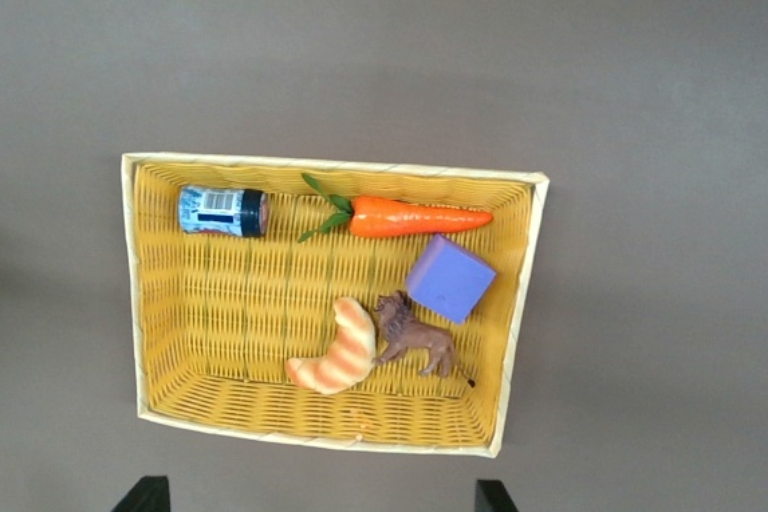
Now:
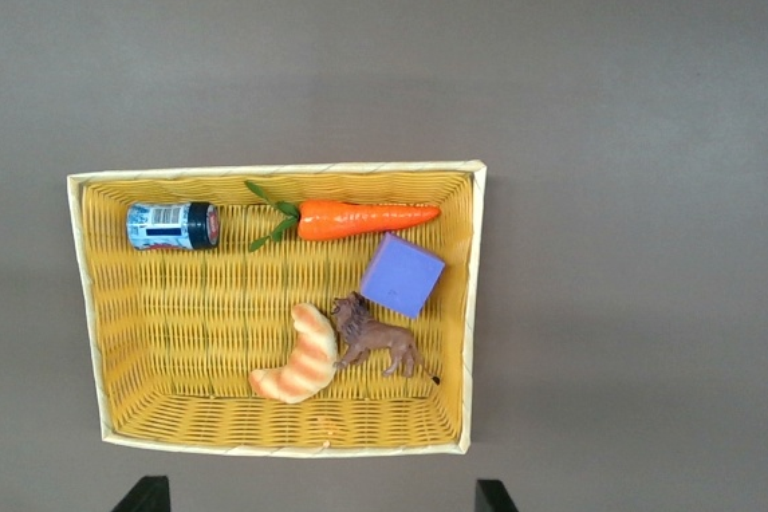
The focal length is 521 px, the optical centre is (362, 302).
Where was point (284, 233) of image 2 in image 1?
[334, 227]
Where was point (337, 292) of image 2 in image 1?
[380, 289]
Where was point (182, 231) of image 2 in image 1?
[235, 218]
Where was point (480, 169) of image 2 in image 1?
[542, 182]
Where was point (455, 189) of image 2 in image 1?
[512, 198]
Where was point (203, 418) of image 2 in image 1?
[236, 402]
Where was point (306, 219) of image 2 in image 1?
[359, 215]
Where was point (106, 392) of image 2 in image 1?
[144, 370]
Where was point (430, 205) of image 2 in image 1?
[484, 210]
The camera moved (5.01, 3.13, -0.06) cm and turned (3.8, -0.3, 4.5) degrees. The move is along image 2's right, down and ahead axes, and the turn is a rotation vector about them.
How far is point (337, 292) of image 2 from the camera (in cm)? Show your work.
In image 1: (380, 289)
Lens distortion: small
Without the rotation = (380, 289) rotated by (-3.8, 0.3, -4.5) degrees = (383, 322)
Parallax in x = 383 - 337 = 46 px
Pixels from centre = 383 - 362 = 21 px
Depth = (focal length * move right - pixels from centre * move ahead) / parallax = (521 * 5.01 - 21 * (-0.06)) / 46 = (2610.21 - (-1.26)) / 46 = 2611.47 / 46 = 56.8 cm
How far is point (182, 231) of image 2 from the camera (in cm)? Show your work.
In image 1: (235, 218)
Lens distortion: small
Without the rotation = (235, 218) rotated by (-3.8, 0.3, -4.5) degrees = (234, 263)
Parallax in x = 234 - 182 = 52 px
Pixels from centre = 234 - 362 = -128 px
Depth = (focal length * move right - pixels from centre * move ahead) / parallax = (521 * 5.01 - (-128) * (-0.06)) / 52 = (2610.21 - 7.68) / 52 = 2602.53 / 52 = 50.0 cm
